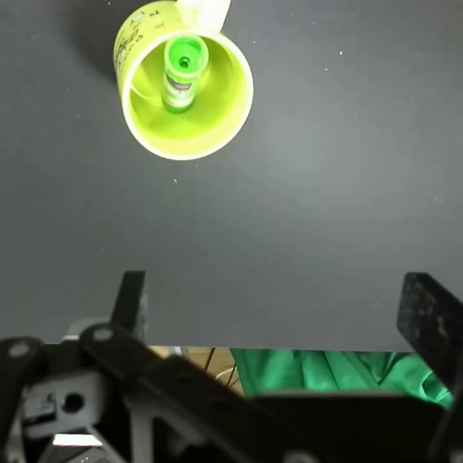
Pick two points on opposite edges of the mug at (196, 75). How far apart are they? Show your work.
Real size ≈ 8.3 cm
Opposite edges: (119, 92), (248, 65)
Size in the image = √((248 − 119)² + (92 − 65)²) = 132 px
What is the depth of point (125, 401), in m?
0.098
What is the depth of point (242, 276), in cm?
54.4
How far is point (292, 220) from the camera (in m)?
0.509
